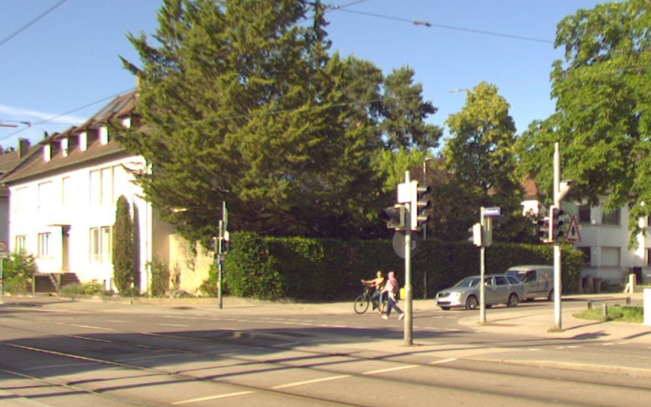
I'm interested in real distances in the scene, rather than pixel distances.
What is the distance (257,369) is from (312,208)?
945 inches

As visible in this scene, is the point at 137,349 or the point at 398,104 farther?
the point at 398,104

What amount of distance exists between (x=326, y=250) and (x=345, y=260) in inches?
51.4

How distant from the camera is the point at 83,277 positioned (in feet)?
150

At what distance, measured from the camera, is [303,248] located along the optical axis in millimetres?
34447

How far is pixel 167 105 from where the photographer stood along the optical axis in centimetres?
3649

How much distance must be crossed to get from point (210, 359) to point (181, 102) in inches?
916

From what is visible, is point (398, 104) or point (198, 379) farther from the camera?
point (398, 104)

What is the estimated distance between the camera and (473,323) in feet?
73.1

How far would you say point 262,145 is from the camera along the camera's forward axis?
1260 inches

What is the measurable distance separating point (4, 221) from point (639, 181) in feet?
174

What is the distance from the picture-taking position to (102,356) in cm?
1387

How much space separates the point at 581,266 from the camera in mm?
46050

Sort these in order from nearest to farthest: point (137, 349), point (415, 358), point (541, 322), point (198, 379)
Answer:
point (198, 379) < point (415, 358) < point (137, 349) < point (541, 322)

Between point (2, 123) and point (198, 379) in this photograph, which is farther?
point (2, 123)

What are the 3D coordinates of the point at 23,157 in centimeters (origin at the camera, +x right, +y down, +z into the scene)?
(-2526, -360, 6978)

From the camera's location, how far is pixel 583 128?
23350mm

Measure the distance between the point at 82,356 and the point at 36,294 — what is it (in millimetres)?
34201

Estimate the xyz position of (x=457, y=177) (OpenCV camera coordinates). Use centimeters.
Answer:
(855, -167, 4857)

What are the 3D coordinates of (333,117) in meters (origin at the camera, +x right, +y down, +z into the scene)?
(0.49, -4.15, 38.83)

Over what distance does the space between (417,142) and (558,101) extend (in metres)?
42.0

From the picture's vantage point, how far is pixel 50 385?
1053 cm

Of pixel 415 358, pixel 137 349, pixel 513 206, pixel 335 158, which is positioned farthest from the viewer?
pixel 513 206
